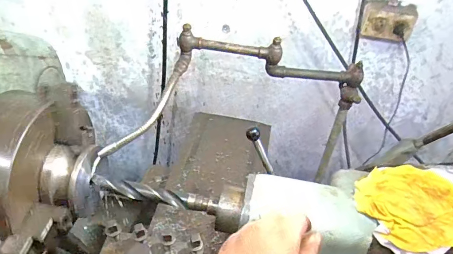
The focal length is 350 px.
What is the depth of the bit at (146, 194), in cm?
60.2
